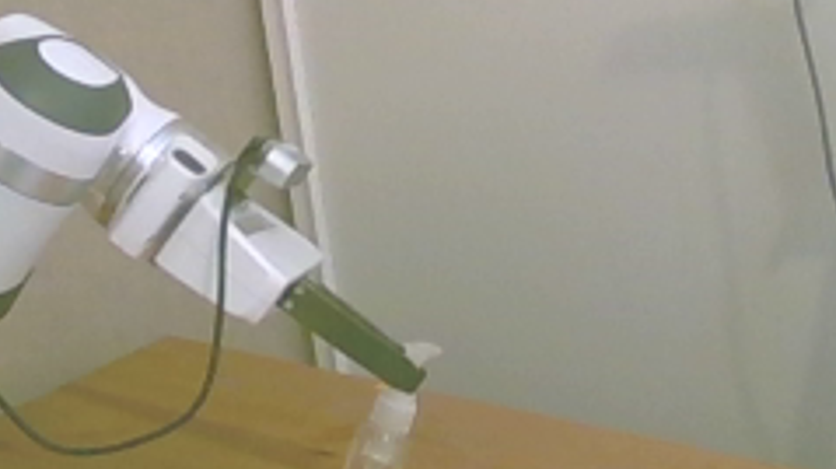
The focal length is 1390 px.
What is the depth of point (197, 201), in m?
0.81
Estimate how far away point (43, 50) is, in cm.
79.5
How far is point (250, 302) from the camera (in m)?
0.79
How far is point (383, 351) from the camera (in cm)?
87.8
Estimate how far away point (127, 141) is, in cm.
85.5
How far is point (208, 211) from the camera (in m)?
0.80
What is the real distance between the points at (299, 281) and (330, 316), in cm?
3.0
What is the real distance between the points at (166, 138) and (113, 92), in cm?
6.8
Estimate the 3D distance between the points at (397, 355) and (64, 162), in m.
0.24
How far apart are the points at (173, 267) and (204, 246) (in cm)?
2.3
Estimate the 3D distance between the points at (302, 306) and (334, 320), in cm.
2.2
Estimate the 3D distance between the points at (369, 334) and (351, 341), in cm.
1.2
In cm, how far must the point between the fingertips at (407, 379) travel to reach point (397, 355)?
2.1
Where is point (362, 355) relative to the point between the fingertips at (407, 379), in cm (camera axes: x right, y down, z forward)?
-2.9, -1.7, -1.2
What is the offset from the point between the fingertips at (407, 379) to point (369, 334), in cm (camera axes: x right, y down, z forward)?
-2.5, -3.0, -1.3
